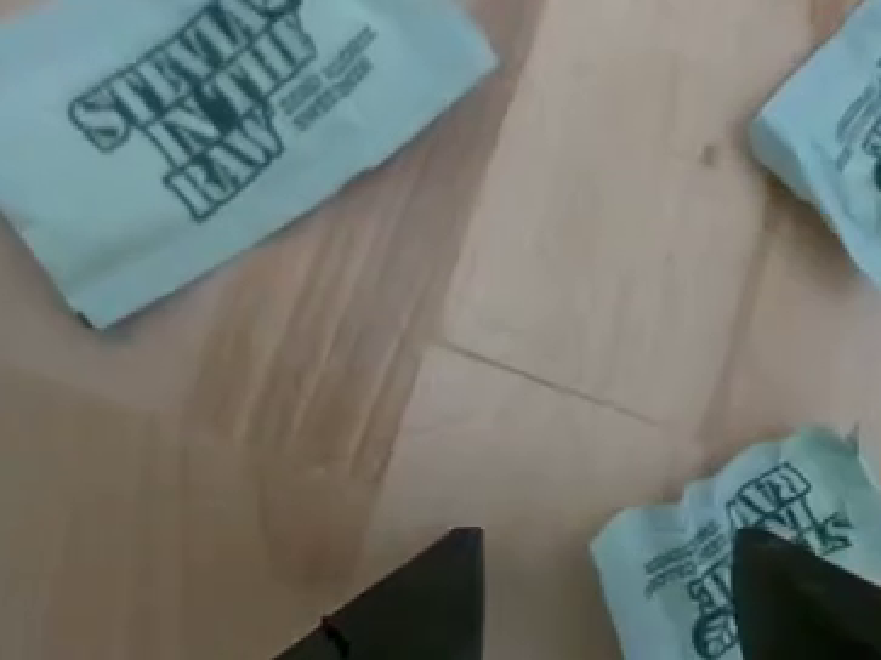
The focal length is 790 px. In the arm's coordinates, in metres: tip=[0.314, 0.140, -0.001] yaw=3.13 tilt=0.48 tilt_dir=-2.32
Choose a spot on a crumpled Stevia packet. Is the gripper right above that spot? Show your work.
Crumpled Stevia packet: at (671, 610)
Where the gripper would land: (581, 548)
Error right in the image ≈ 0.014 m
Error up in the image ≈ -0.011 m
Image right, in the arm's axes = (cos(yaw), sin(yaw)) = (cos(3.13), sin(3.13)) = (-1.000, 0.012)
Image up, in the arm's axes = (-sin(yaw), cos(yaw)) = (-0.012, -1.000)
Move = error right · image right + error up · image up = 0.014 · (-1.000, 0.012) + (-0.011) · (-0.012, -1.000) = (-0.014, 0.011) m
Goal = tip + move = (0.314, 0.140) + (-0.014, 0.011) = (0.300, 0.151) m
Length of the move = √((-0.014)² + 0.011²) = 0.018 m
Lined up (within 0.02 m)? 0.018 < 0.02, so yes
